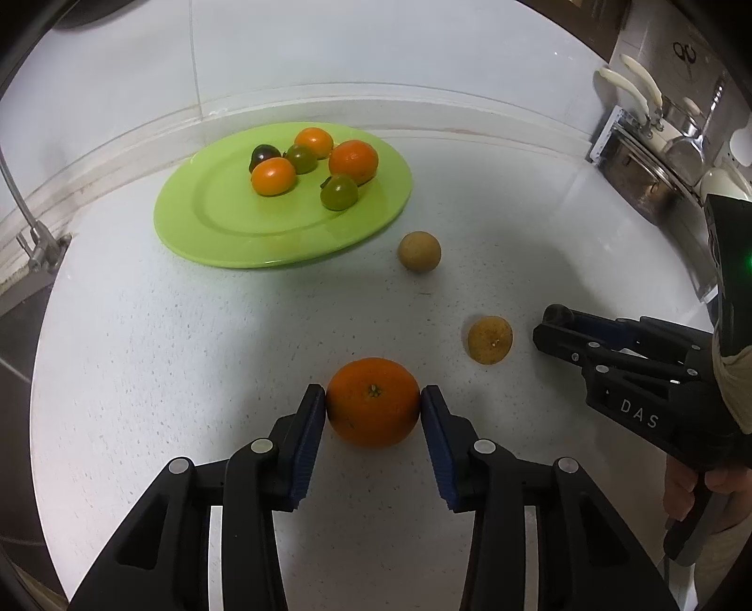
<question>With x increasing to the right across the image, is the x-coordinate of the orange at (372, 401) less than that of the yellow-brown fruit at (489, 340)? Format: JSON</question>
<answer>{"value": "yes"}</answer>
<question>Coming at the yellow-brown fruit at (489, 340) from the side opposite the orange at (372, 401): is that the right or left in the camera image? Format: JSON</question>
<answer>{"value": "right"}</answer>
